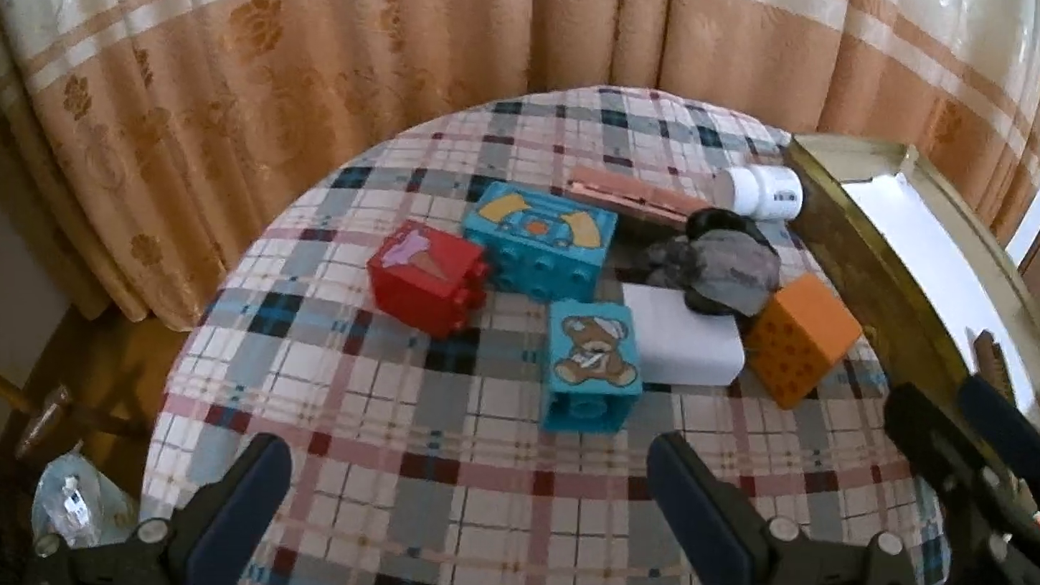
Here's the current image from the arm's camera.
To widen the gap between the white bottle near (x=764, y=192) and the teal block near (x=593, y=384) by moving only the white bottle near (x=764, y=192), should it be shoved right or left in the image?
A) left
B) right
B) right
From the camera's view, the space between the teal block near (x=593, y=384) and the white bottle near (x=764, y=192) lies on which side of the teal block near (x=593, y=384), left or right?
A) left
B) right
B) right
